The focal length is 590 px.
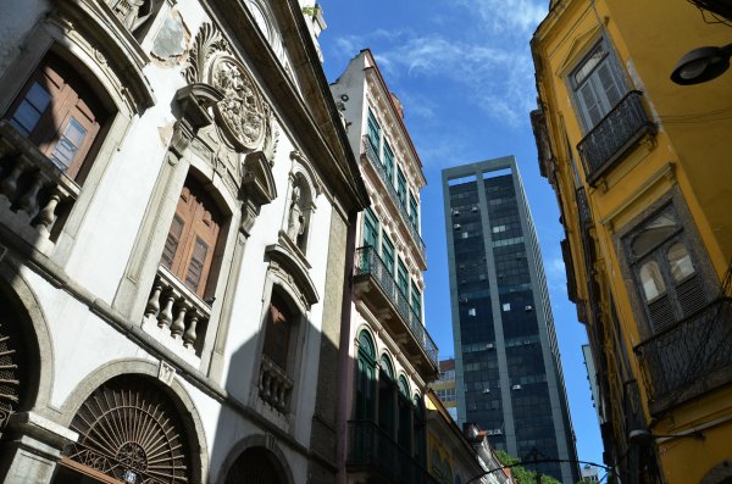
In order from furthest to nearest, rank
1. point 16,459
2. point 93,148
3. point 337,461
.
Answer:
point 337,461 → point 93,148 → point 16,459

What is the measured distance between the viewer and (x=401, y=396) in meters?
16.8

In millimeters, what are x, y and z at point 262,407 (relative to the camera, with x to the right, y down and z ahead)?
(-1755, 2824, 10117)

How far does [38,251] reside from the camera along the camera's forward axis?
636 cm

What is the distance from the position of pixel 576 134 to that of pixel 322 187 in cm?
612

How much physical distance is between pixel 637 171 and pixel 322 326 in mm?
6970

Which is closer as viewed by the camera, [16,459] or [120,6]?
[16,459]

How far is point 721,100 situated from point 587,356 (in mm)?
63334

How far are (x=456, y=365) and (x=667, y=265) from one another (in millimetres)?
73322

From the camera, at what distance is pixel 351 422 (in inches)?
500

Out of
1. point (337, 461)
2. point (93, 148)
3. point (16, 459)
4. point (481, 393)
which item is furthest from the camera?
point (481, 393)

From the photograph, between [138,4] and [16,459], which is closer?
[16,459]

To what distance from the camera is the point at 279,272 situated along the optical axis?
38.0 feet

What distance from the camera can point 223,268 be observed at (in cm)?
982

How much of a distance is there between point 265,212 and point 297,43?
5.24m

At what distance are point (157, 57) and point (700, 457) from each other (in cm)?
944

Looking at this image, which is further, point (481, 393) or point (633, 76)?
point (481, 393)

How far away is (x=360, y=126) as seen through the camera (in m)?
19.0

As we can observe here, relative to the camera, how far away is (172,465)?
7.81 meters

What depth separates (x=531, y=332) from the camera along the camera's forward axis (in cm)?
7994

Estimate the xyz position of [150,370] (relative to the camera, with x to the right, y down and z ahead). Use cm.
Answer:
(-276, 164, 762)

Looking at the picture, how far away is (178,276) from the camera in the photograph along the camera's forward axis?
893cm

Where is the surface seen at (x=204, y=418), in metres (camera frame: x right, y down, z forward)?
(-2.29, 2.51, 8.44)
